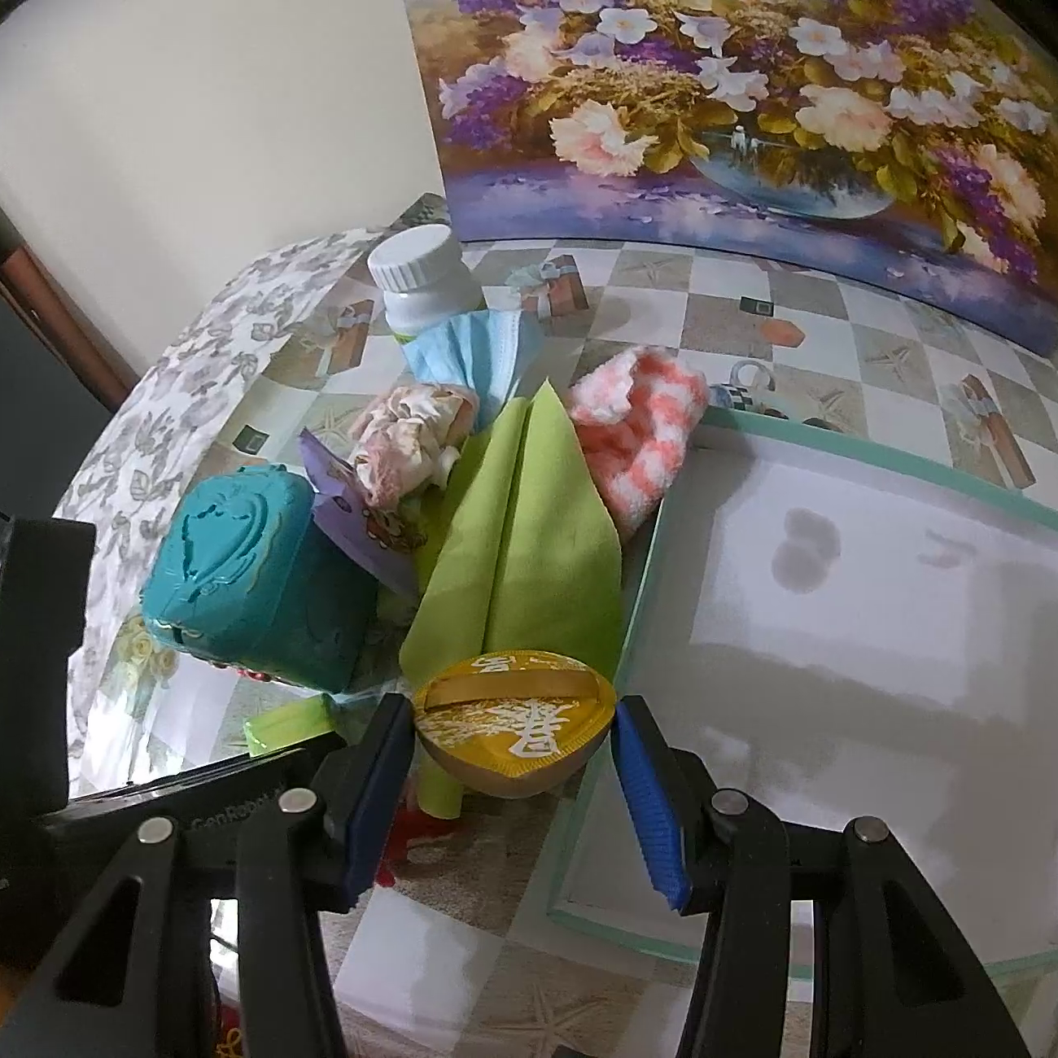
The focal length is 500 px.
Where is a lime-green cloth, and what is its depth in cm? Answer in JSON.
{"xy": [518, 567], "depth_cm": 18.4}
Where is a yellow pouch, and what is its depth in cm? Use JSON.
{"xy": [509, 721], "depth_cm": 11.7}
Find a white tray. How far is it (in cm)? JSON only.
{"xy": [866, 630], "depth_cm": 18.1}
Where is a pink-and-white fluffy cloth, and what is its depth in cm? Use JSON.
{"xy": [636, 409], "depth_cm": 20.1}
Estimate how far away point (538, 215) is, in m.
0.362
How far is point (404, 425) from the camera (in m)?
0.197
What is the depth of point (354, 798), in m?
0.078
